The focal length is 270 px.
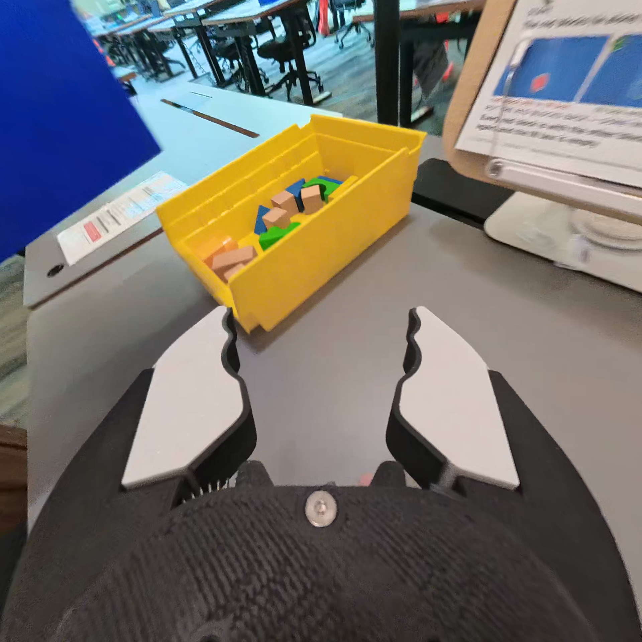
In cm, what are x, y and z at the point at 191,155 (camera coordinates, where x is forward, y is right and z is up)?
(70.6, -34.0, 43.3)

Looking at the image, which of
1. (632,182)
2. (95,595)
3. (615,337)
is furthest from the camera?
(615,337)

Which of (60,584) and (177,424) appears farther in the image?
(177,424)

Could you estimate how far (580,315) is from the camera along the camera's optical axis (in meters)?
0.255

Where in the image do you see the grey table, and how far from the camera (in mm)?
[451,312], 287 mm

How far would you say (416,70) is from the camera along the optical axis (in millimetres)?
2026

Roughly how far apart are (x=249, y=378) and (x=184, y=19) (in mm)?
4904

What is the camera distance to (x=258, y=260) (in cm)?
24.7

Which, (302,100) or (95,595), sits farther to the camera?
(302,100)

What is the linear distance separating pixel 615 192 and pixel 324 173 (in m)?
0.388

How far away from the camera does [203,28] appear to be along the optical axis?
3206mm

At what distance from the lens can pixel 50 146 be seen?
0.549 feet

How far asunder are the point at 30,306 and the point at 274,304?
1.615ft

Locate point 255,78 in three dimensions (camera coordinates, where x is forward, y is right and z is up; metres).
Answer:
(3.085, -0.745, 2.778)

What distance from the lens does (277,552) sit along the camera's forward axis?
4.5 cm

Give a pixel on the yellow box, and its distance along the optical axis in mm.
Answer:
(312,257), 296 mm

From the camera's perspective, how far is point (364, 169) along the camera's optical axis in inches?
15.93

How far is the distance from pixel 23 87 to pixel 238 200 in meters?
0.272

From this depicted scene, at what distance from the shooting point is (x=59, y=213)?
185mm
